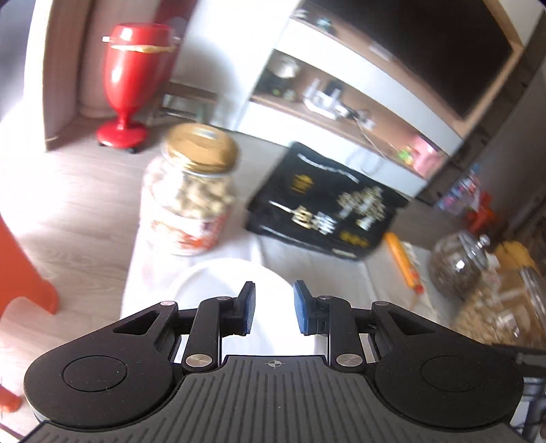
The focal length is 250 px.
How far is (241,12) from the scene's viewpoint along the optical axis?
3.048 feet

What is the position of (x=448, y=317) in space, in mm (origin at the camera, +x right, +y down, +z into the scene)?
(448, 238, 506)

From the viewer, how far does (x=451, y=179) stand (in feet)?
7.02

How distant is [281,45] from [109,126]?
96.3 centimetres

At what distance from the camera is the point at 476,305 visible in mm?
419

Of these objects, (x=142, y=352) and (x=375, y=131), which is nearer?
(x=142, y=352)

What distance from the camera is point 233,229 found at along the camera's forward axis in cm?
40.2

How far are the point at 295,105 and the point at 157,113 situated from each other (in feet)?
2.80

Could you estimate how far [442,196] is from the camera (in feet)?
7.57

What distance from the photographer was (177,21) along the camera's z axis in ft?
3.29

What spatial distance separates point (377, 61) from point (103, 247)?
181.1 cm

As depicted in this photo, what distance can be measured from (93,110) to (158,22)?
2.038 ft

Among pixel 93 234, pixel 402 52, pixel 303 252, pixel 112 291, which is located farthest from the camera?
pixel 402 52

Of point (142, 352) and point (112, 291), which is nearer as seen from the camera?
point (142, 352)

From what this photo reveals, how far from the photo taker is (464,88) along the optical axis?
4.585 ft

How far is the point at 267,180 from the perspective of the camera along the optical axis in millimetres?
361

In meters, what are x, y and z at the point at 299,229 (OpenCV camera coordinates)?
(0.041, 0.009, 0.408)

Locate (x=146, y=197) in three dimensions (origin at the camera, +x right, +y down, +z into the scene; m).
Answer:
(-0.153, -0.032, 0.279)

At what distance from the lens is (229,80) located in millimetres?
1221

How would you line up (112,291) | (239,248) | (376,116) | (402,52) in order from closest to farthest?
(239,248) → (112,291) → (402,52) → (376,116)

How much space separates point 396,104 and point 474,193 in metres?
2.11

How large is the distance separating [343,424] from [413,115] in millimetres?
1958

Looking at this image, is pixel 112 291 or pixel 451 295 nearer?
pixel 451 295
